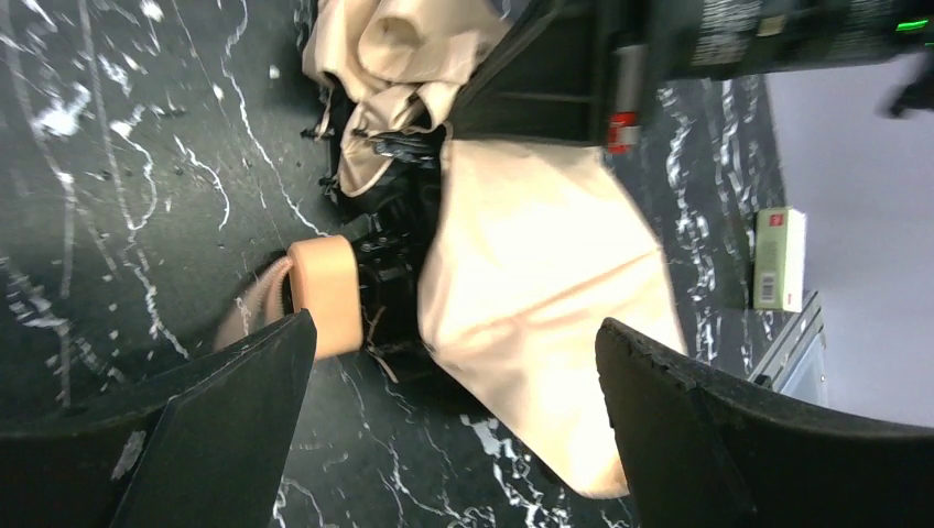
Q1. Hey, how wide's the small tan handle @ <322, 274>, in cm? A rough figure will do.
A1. roughly 3 cm

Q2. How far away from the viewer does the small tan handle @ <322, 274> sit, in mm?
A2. I'd say 195 mm.

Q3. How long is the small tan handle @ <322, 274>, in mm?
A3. 51 mm or so.

